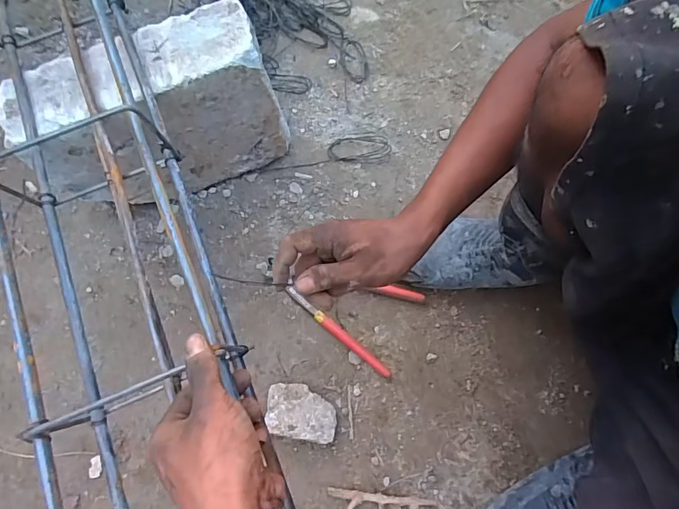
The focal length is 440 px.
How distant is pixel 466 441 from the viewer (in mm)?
551

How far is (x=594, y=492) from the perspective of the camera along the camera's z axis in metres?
0.25

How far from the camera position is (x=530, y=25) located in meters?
0.77

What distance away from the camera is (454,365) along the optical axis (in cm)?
58.1

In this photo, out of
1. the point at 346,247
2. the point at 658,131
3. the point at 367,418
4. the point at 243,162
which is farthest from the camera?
the point at 243,162

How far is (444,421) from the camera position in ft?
1.84

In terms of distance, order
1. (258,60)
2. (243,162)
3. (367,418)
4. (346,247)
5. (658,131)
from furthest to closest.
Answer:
(243,162) → (367,418) → (258,60) → (346,247) → (658,131)

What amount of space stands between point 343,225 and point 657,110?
227mm

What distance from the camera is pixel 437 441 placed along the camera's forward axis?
1.812 feet

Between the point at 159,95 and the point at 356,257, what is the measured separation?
11.46 inches

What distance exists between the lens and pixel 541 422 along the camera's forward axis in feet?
1.82

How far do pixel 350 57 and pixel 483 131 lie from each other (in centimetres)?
42.7

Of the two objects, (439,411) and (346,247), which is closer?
(346,247)

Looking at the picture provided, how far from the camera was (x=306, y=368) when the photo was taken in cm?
57.7

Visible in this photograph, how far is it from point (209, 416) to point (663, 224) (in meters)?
0.26

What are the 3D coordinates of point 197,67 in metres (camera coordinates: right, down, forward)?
(-0.152, -0.200, 0.472)

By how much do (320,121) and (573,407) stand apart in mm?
539

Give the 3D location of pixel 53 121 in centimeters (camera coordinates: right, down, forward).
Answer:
(-30.0, -13.9, 46.2)

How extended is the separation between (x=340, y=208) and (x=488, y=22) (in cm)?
44.3

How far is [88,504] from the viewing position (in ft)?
1.74

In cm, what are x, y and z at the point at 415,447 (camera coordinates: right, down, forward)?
(9.5, 24.1, 55.0)

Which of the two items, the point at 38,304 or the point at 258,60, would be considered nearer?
the point at 258,60
